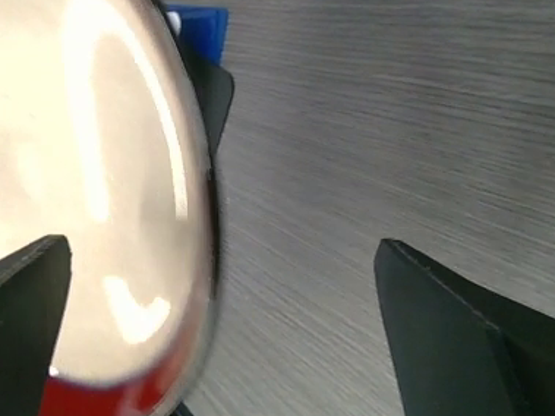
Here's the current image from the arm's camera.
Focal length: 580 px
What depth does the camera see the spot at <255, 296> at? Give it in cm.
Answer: 38.4 cm
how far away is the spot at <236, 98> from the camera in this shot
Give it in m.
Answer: 0.400 m
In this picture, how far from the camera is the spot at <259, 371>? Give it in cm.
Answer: 38.0 cm
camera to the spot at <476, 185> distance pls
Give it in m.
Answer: 0.255 m
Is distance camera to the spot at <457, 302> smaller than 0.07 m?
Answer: No
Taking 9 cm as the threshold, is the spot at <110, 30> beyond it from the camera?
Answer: Yes
